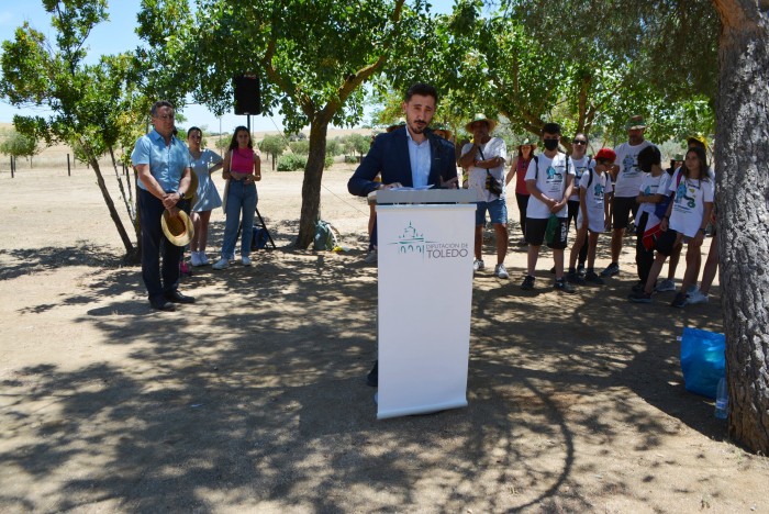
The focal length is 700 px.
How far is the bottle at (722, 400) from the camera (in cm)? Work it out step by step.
Opposite edges: (722, 376), (721, 419)
Real span ≈ 25.8 cm
Span in the image = √((722 - 721)² + (419 - 376)²) = 43 px
Depth = focal length · real span / span in the image = 700 · 25.8 / 43 = 420.0 cm
